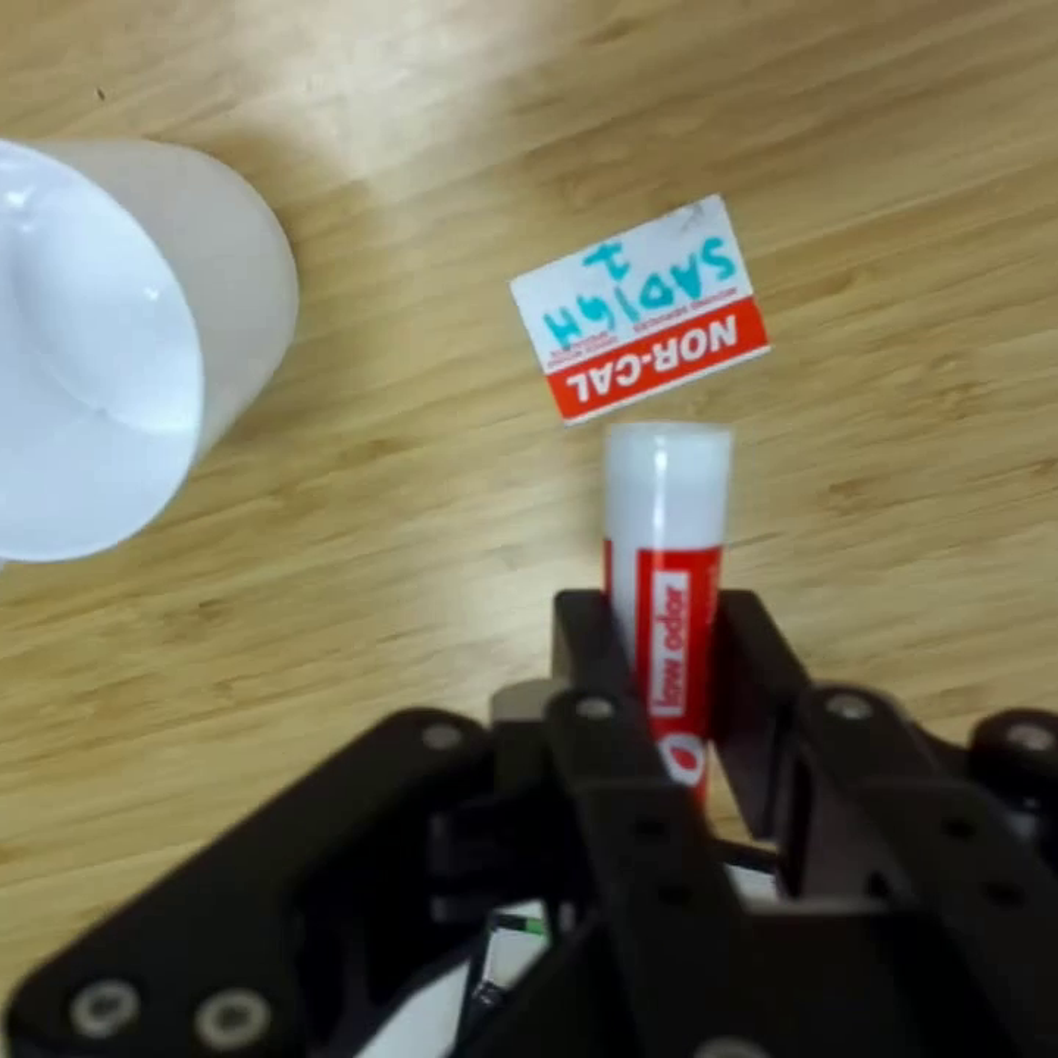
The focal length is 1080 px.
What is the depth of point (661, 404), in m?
0.263
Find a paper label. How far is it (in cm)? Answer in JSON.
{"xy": [637, 310], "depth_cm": 25.5}
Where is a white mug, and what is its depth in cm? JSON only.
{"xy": [49, 299], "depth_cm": 26.0}
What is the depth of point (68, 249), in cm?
25.6
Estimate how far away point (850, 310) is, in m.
0.251
